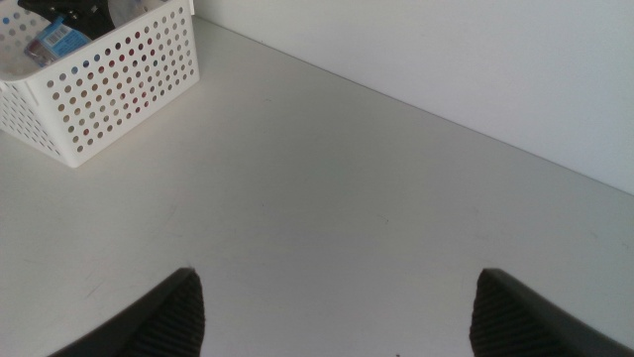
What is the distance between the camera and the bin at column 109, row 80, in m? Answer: I'd estimate 0.550 metres.
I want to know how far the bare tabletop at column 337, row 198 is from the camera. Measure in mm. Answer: Depth: 560 millimetres.
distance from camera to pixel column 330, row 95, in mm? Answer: Pixel column 330, row 95 sits about 705 millimetres away.
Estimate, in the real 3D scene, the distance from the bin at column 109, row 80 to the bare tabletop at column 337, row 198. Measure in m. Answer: Looks like 0.314 metres.
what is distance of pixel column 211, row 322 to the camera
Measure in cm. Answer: Its depth is about 44.5 centimetres.
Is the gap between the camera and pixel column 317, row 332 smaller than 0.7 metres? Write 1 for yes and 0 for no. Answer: 1
